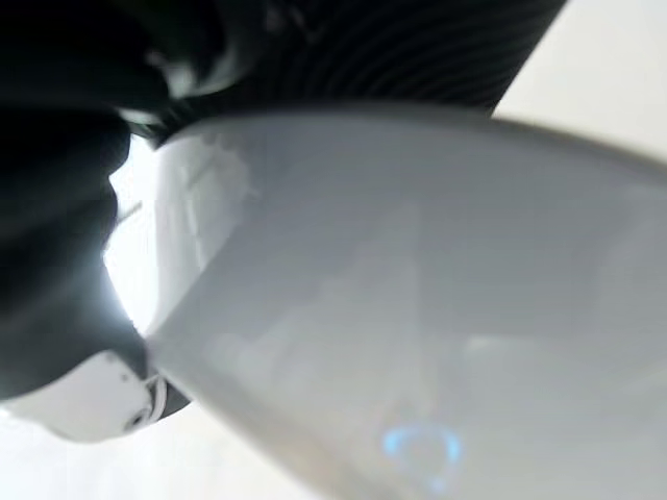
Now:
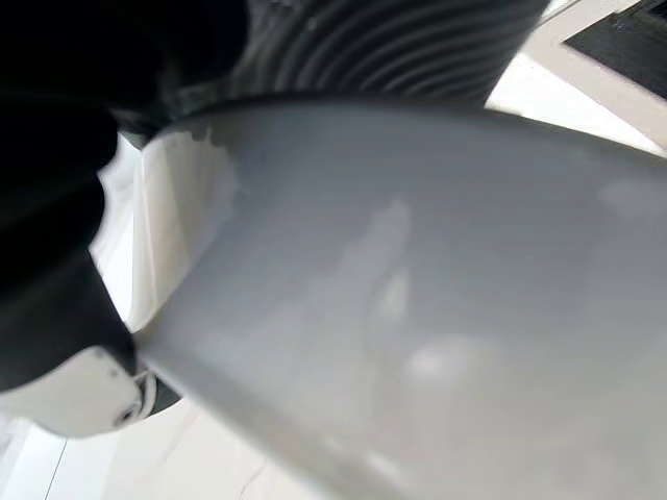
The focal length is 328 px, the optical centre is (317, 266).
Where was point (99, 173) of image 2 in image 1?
on the gripper
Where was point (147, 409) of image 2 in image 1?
on the gripper
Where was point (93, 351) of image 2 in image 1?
on the gripper
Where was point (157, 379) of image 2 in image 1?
on the gripper
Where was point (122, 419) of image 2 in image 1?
on the gripper
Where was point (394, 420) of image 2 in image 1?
out of view
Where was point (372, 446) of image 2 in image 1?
out of view
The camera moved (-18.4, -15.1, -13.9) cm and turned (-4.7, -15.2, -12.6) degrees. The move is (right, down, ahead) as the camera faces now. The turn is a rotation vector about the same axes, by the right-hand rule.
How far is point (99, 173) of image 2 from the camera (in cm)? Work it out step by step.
Same point in image 1: it moves with the camera, so can't triangulate
Depth ≈ 4.9 cm
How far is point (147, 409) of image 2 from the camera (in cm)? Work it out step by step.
Same point in image 1: it moves with the camera, so can't triangulate
Depth ≈ 8.8 cm
